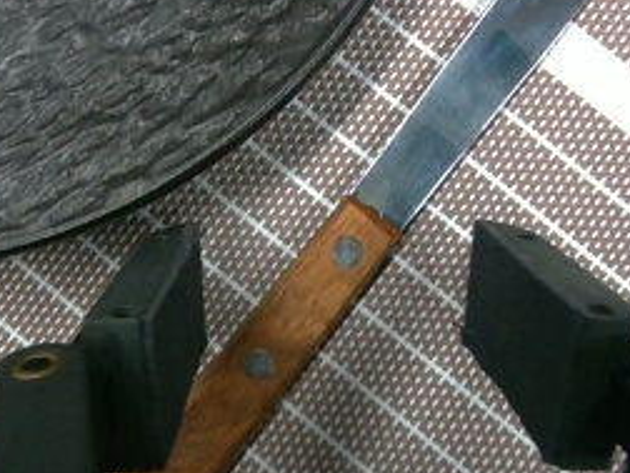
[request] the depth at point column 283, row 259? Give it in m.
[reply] roughly 0.111 metres
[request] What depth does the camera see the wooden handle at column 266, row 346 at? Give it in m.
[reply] roughly 0.103 metres
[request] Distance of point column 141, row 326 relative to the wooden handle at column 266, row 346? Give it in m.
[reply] roughly 0.041 metres
